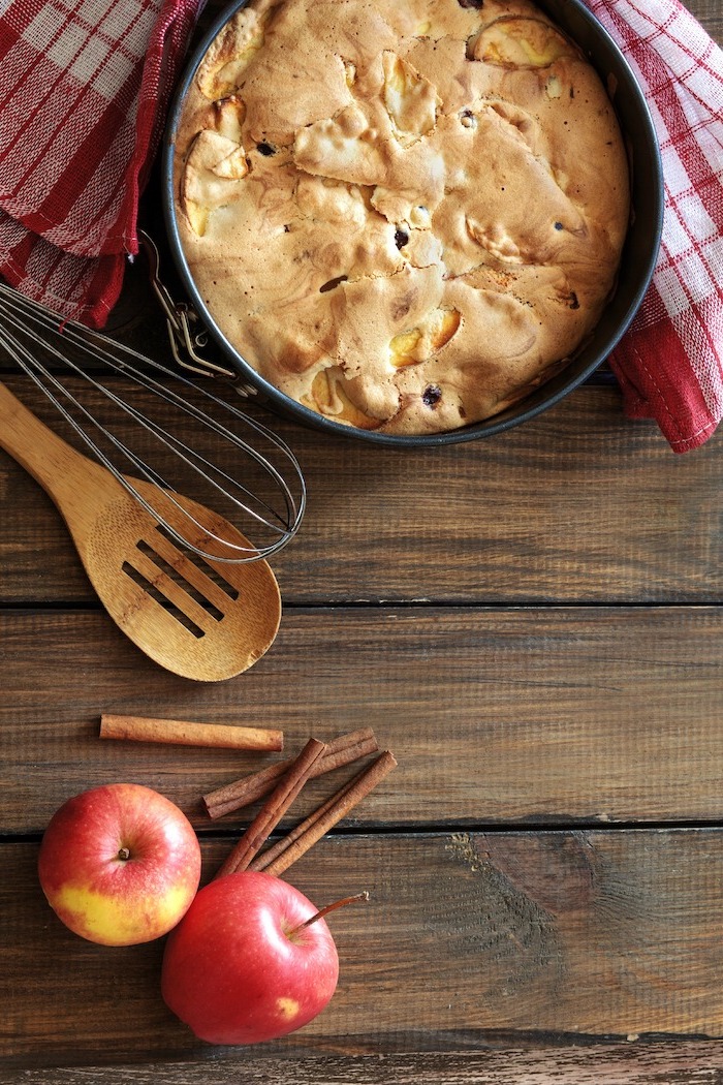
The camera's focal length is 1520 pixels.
[request] Wider than 0.11 m? I mean the red apple seen at (248, 960). (Y/N)
[reply] N
[request] How long is the apple stem seen at (327, 911)? Roughly is fine.
[reply] 0.04 m
[request] In the real world, how long is the cinnamon stick seen at (191, 734)? Roughly is fine.
[reply] 0.08 m
[request] Measure the width of the cinnamon stick seen at (191, 734) from the image. Roughly is fine.
[reply] 0.01 m
